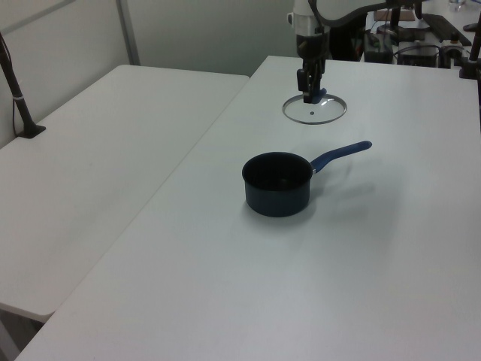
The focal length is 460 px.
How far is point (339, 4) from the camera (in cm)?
90.9
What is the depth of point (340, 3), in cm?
90.8
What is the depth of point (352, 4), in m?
0.906
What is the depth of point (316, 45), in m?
1.089
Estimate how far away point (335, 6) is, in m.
0.914
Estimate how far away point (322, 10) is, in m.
0.931
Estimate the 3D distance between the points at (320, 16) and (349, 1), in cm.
6.9
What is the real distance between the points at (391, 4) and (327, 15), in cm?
12.4
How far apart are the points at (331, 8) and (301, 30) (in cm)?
15.6
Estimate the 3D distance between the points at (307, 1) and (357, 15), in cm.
14.8
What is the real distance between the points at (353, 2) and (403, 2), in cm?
9.4
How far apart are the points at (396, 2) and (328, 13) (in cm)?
13.1
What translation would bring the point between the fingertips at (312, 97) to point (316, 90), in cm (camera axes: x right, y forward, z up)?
1.2, 1.5, 2.1
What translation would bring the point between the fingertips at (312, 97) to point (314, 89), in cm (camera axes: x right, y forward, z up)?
0.8, 1.5, 2.3
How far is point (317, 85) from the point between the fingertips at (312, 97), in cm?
3.6
